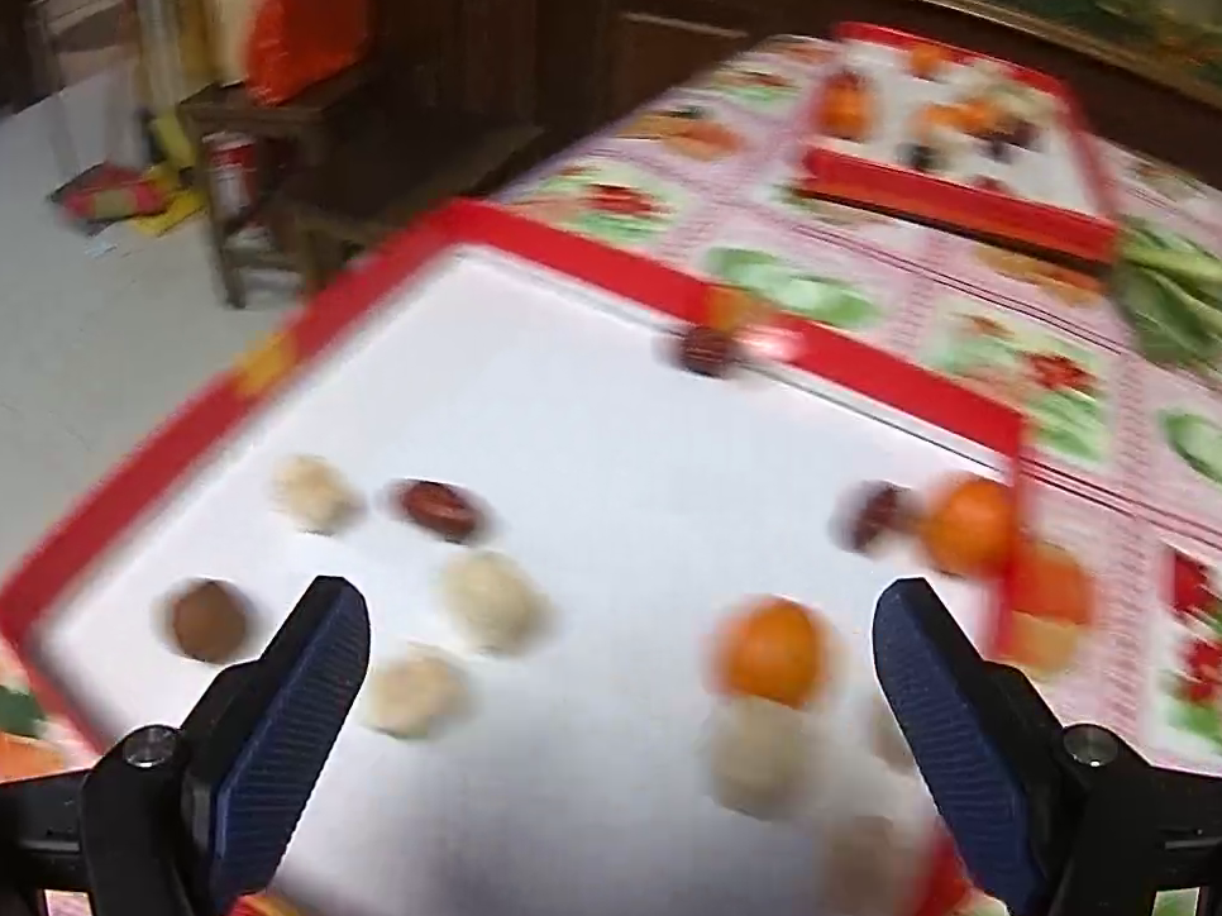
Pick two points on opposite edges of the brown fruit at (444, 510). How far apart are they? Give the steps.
True size ≈ 2.9 cm
Opposite edges: (397, 488), (481, 528)
Apparent size = √((481 − 397)² + (528 − 488)²) = 93 px
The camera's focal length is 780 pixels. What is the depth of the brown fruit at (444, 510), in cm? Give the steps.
Distance = focal length × true size ÷ apparent size = 780 × 2.9 ÷ 93 = 24.3 cm
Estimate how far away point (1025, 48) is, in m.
1.057
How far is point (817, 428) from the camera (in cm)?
29.4
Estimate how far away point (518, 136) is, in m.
1.256
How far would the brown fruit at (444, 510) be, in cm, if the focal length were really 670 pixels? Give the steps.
Distance = focal length × true size ÷ apparent size = 670 × 2.9 ÷ 93 = 20.9 cm
